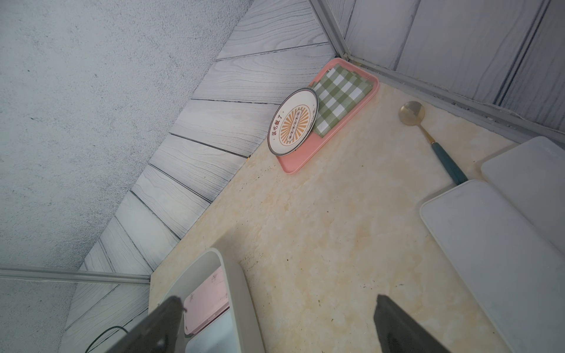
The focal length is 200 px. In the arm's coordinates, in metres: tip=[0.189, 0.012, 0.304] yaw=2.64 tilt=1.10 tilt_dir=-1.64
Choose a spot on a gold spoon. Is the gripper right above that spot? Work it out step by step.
Gold spoon: at (412, 113)
Spot straight below the gripper: (403, 298)
Offset right in the image ~ 0.090 m
Offset up in the image ~ 0.291 m
Image right, in the arm's axes = (cos(yaw), sin(yaw)) = (cos(2.64), sin(2.64)) = (-0.877, 0.481)
Image up, in the arm's axes = (-sin(yaw), cos(yaw)) = (-0.481, -0.877)
Move = offset right * image right + offset up * image up = 0.090 * (-0.877, 0.481) + 0.291 * (-0.481, -0.877) = (-0.219, -0.212) m
New position = tip + move = (0.189, 0.012) + (-0.219, -0.212) = (-0.030, -0.200) m
Length of the move = sqrt((-0.219)**2 + (-0.212)**2) = 0.305 m
Lined up (within 0.02 m)? 0.305 >= 0.02, so no
